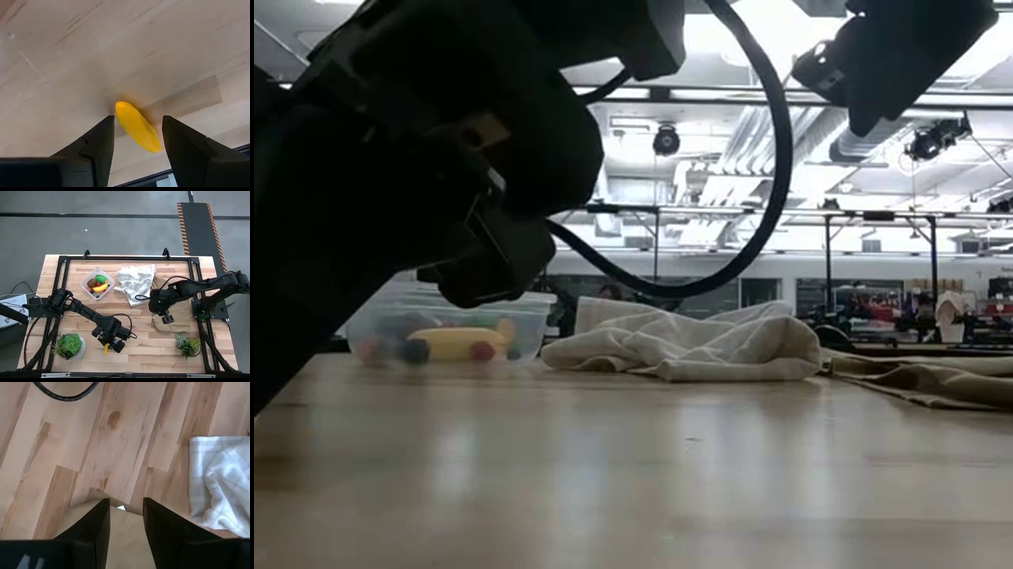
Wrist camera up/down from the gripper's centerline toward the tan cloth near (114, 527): down
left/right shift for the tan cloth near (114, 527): 7mm left
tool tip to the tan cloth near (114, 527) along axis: 118mm
